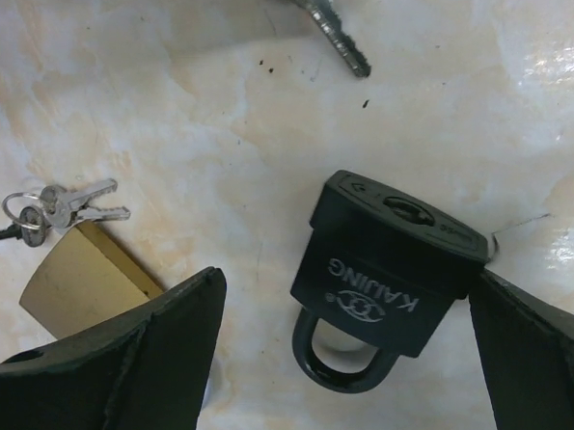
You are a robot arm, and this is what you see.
I'd like to know the distance between the key seen at (330, 21) and the black lock seen at (393, 262). Answer in cm. Format: JSON -> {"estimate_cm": 8.1}
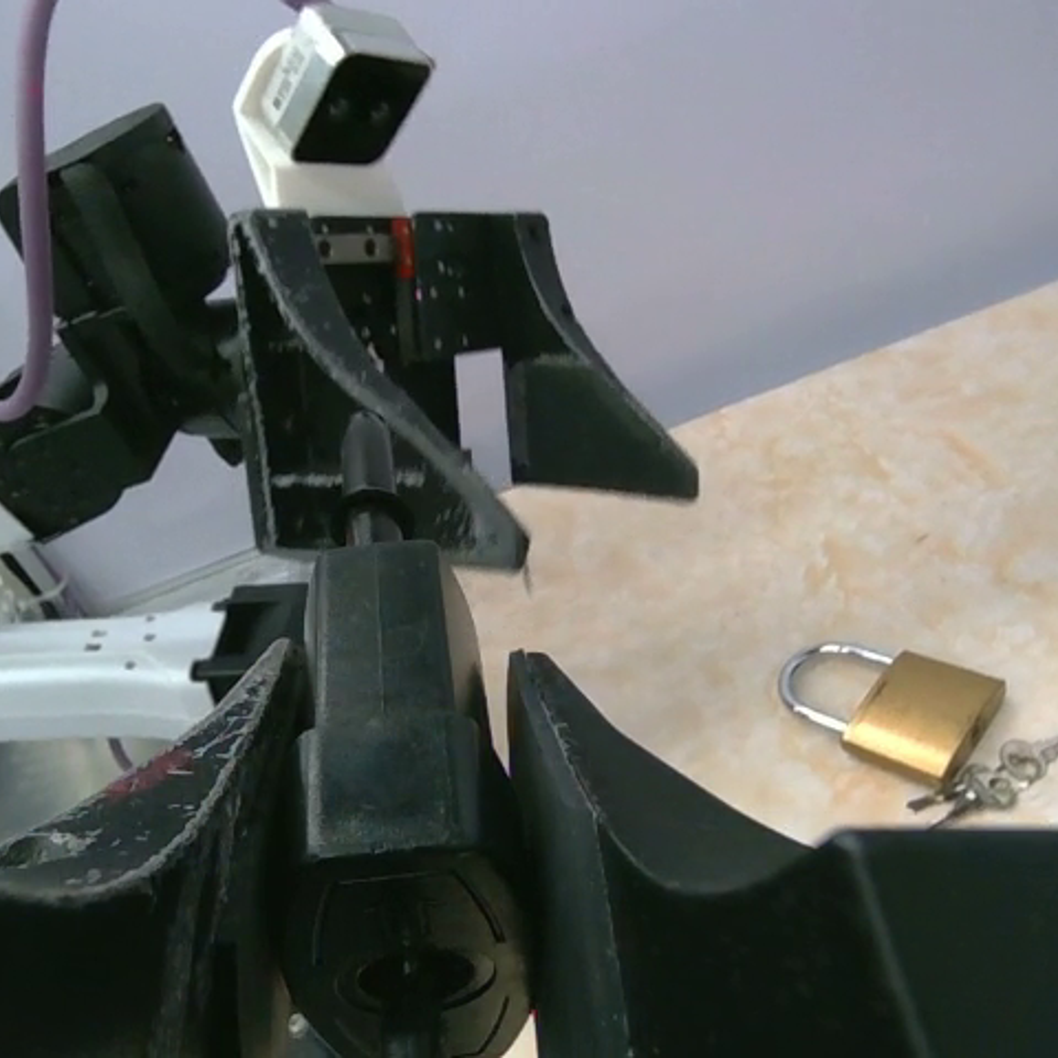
I'd like to know the distance between the padlock seen at (926, 710) and the key seen at (1023, 754). Answer in cm. Format: JSON -> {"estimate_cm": 4.4}
